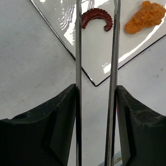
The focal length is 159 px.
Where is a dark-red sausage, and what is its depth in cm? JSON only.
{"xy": [96, 15], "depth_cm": 25.4}
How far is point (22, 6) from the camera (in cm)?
25.0
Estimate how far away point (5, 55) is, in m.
0.259
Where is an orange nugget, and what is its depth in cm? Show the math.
Position in the image: (146, 15)
Edges: (134, 33), (158, 3)
Apparent span = sqrt((158 - 134)^2 + (33 - 3)^2) = 38 px
True span: about 5.9 cm
Distance = focal length * true span / apparent span = 159 * 5.9 / 38 = 24.7 cm
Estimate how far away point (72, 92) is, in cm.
13.3
